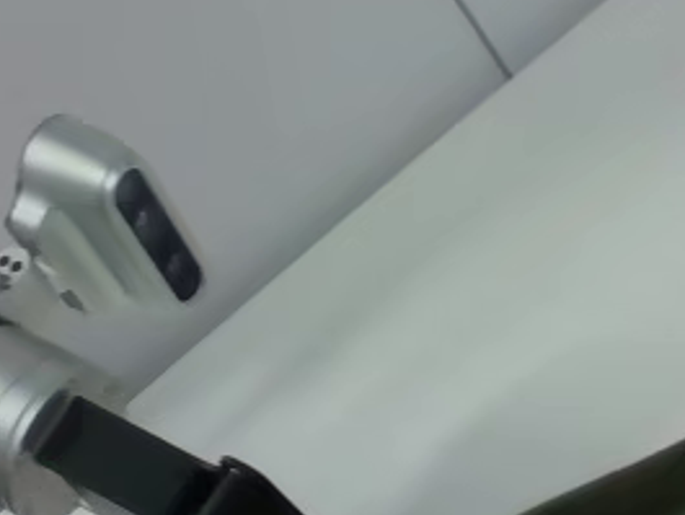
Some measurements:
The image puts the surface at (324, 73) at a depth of 89.6 cm.
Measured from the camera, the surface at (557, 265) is 69.1 cm away.
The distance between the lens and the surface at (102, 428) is 49.7 cm.
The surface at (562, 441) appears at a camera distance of 58.0 cm.
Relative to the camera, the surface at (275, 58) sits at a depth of 88.4 cm.
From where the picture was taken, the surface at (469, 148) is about 85.8 cm away.
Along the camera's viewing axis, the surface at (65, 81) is 84.7 cm out.
